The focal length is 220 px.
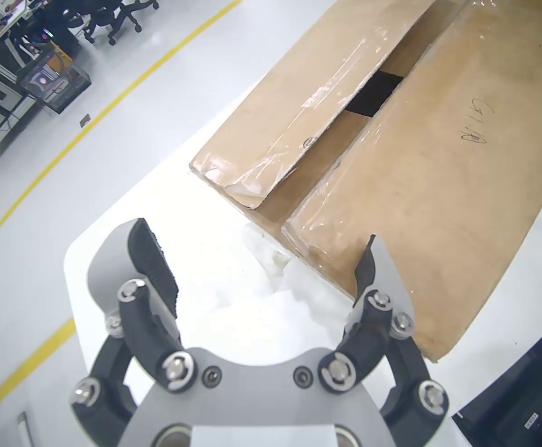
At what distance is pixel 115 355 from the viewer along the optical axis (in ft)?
0.233

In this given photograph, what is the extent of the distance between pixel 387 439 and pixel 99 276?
108 millimetres

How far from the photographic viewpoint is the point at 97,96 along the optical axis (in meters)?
1.821

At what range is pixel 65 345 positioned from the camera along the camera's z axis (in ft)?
3.532

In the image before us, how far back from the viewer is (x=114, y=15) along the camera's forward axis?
6.612ft

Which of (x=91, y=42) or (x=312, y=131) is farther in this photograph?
(x=91, y=42)

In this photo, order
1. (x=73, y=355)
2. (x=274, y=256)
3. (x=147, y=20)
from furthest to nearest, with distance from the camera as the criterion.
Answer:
(x=147, y=20) > (x=73, y=355) > (x=274, y=256)

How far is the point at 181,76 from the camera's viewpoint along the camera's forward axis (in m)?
1.572

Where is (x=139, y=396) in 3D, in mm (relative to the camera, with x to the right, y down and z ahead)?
(-206, 272, 308)

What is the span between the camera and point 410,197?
0.144 m

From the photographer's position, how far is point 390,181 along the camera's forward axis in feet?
0.483

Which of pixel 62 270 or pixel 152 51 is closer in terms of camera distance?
pixel 62 270

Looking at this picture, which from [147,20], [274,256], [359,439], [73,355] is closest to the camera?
[359,439]

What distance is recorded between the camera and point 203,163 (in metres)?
0.198

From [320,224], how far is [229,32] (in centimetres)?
211.8

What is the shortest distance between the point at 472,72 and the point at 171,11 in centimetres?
297.4

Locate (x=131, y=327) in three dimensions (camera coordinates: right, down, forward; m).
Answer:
(-0.047, 0.035, 0.068)

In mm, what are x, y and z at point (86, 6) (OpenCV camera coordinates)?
(-1844, -2179, 1819)

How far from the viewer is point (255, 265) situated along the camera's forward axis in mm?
330

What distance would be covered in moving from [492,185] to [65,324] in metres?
1.781

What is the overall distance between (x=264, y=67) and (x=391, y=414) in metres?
1.698

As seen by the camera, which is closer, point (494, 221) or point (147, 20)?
point (494, 221)

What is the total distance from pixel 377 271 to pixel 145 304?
96mm
